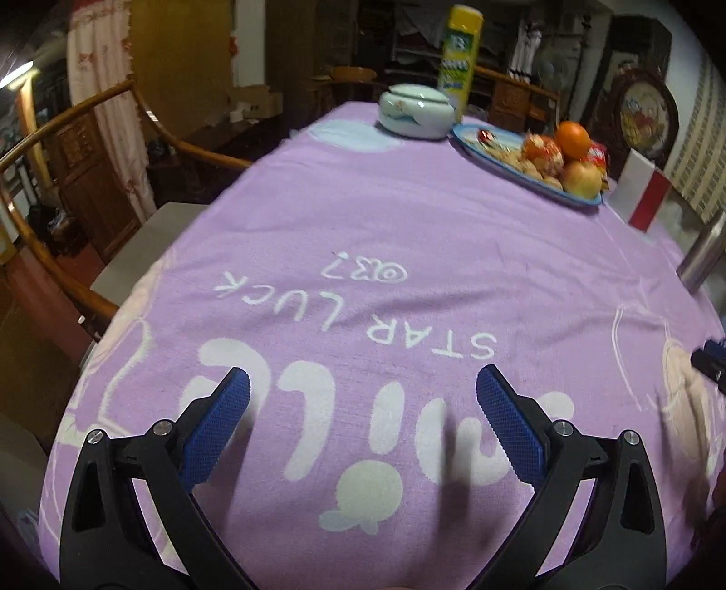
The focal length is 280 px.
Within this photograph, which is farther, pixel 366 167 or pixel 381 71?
pixel 381 71

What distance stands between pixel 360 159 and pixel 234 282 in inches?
9.41

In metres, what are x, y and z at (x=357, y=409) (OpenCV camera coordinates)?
(-0.003, 0.060, 0.132)

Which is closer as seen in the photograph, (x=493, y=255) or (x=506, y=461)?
(x=506, y=461)

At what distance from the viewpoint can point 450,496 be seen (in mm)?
103

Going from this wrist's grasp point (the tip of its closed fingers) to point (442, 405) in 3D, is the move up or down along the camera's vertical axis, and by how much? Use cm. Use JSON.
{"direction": "down", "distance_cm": 2.6}

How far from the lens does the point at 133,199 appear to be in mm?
1130

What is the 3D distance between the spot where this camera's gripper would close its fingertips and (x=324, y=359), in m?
0.028

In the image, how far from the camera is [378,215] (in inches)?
9.61

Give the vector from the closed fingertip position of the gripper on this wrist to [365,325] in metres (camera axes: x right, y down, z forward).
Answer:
(0.002, -0.014, 0.036)

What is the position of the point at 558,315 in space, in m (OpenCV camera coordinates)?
(0.155, 0.020, 0.182)

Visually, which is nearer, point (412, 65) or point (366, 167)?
point (366, 167)

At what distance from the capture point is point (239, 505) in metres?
0.091

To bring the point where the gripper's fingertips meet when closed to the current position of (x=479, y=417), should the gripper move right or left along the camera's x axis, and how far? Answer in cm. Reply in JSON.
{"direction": "right", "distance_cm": 6.4}

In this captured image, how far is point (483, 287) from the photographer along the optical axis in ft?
0.641

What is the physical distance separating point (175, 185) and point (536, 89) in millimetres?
1904

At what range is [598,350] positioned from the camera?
161 mm

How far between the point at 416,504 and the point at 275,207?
0.247 metres

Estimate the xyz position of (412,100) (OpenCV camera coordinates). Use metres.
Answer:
(0.080, -0.310, 0.375)

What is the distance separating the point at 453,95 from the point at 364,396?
0.547 m

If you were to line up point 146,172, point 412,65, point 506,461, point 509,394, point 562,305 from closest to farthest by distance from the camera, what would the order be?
1. point 509,394
2. point 506,461
3. point 562,305
4. point 146,172
5. point 412,65

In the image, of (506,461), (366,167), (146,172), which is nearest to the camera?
(506,461)

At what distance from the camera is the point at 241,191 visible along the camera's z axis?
25.0cm

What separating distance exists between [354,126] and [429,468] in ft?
1.623

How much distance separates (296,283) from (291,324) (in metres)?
0.032

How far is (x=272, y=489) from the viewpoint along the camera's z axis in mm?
100

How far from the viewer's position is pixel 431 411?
13.4 centimetres
